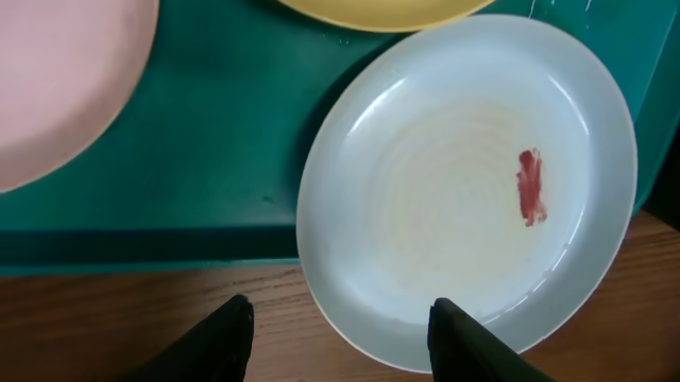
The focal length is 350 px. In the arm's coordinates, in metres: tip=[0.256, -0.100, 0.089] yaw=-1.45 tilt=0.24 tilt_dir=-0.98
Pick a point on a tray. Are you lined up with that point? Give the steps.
Tray: at (171, 200)
Where the gripper would land: (307, 212)
Error right in the image ≈ -0.064 m
Error up in the image ≈ 0.002 m
Image right, in the arm's axes = (cos(yaw), sin(yaw)) = (cos(-1.45), sin(-1.45)) = (0.121, -0.993)
Image up, in the arm's axes = (-sin(yaw), cos(yaw)) = (0.993, 0.121)
Move = error right × image right + error up × image up = -0.064 × (0.121, -0.993) + 0.002 × (0.993, 0.121) = (-0.006, 0.064) m
Target = tip + move = (0.256, -0.100) + (-0.006, 0.064) = (0.250, -0.036) m
Distance to move = √((-0.006)² + 0.064²) = 0.064 m
Lined up (within 0.02 m)? 0.064 ≥ 0.02, so no
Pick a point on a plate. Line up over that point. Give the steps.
Plate: at (469, 186)
Where the gripper would land: (307, 212)
Error right in the image ≈ 0.090 m
Error up in the image ≈ 0.004 m
Image right, in the arm's axes = (cos(yaw), sin(yaw)) = (cos(-1.45), sin(-1.45)) = (0.121, -0.993)
Image up, in the arm's axes = (-sin(yaw), cos(yaw)) = (0.993, 0.121)
Move = error right × image right + error up × image up = 0.090 × (0.121, -0.993) + 0.004 × (0.993, 0.121) = (0.015, -0.089) m
Target = tip + move = (0.256, -0.100) + (0.015, -0.089) = (0.271, -0.189) m
Distance to move = √(0.015² + (-0.089)²) = 0.090 m
Lined up to begin with (within 0.02 m)? 0.090 ≥ 0.02, so no
